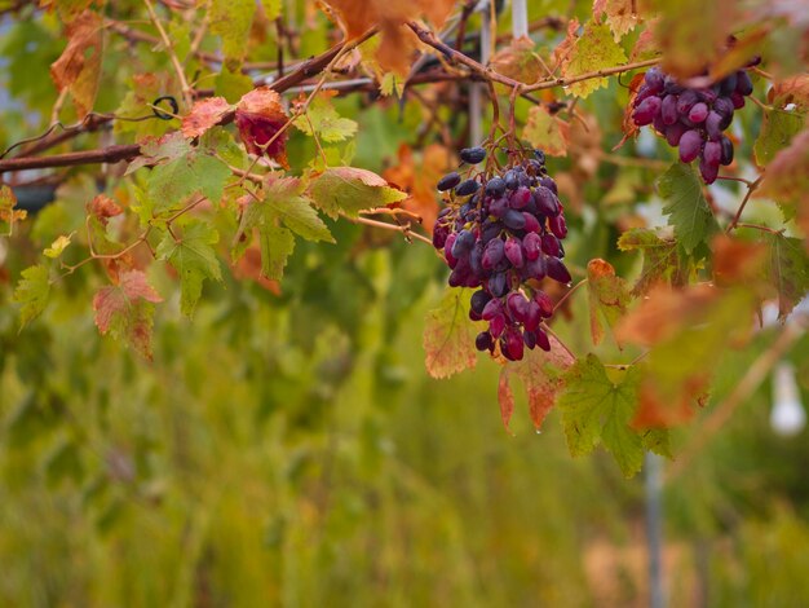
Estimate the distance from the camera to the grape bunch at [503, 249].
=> 1.48 m
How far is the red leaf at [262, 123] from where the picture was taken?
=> 1.67 m
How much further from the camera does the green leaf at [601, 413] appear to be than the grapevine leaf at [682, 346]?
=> 0.52 m
